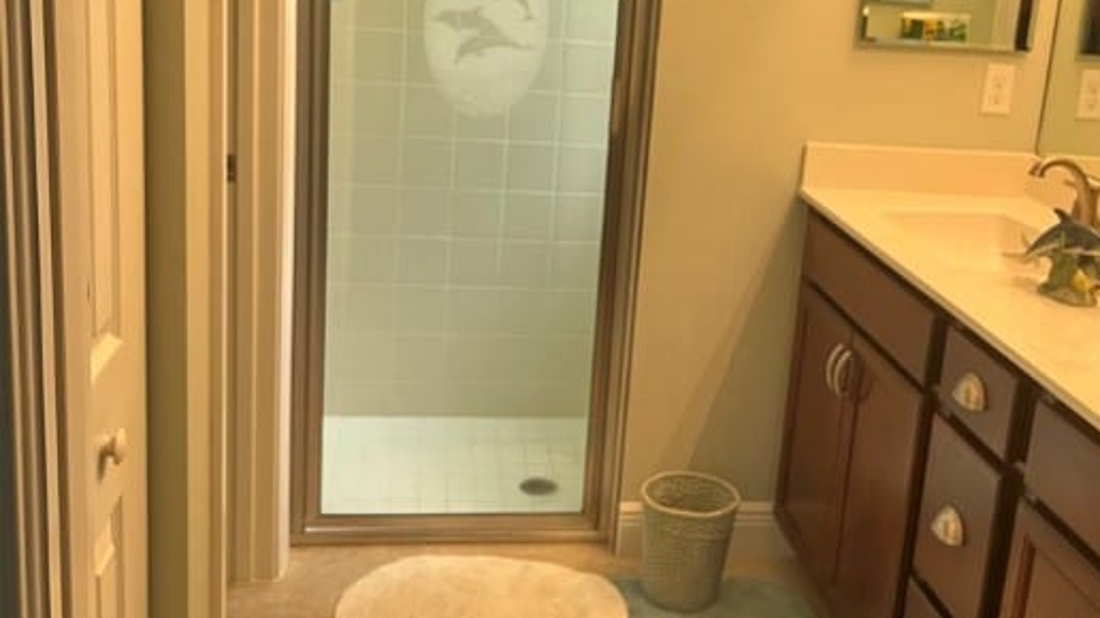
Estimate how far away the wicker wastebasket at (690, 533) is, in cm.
259.8
